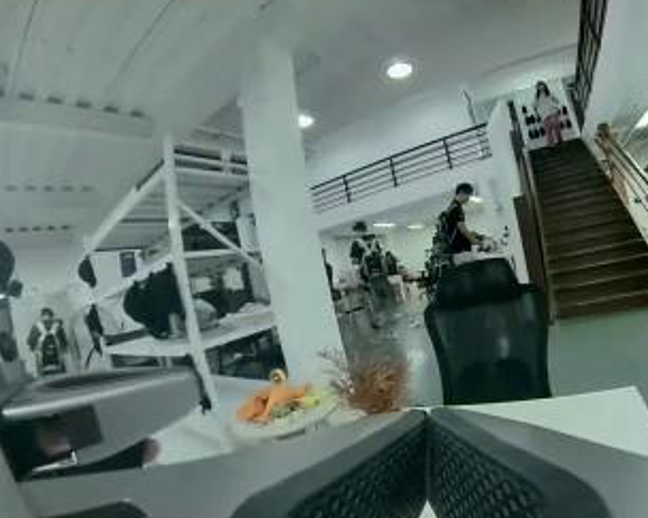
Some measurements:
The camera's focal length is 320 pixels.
From the camera's point of view, is the spot at pixel (227, 73) more than 300 centimeters away? (yes/no) no
From the camera's point of view, is the spot at pixel (529, 276) more than 500 centimeters away? (yes/no) no
From the camera's point of view, is the spot at pixel (510, 20) more than 200 centimeters away? (yes/no) yes
